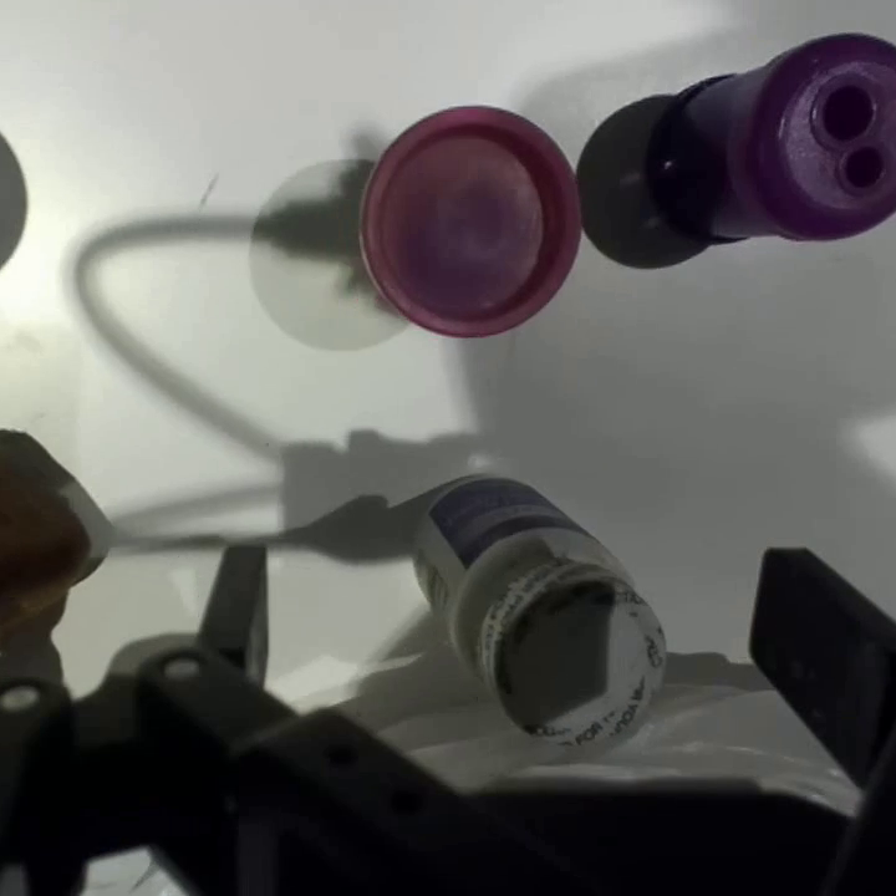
Query: Please work out how wide the pink-lidded Play-Doh tub seen at 468,222 is. Use mm.
Result: 50 millimeters or so.
Query: Length of the straight line joining the pink-lidded Play-Doh tub seen at 468,222 and the purple container seen at 793,142 in mm?
Result: 75 millimeters or so.
Query: What depth would a depth sensor at the camera report for the pink-lidded Play-Doh tub seen at 468,222 in mm?
Result: It's 210 millimeters away.
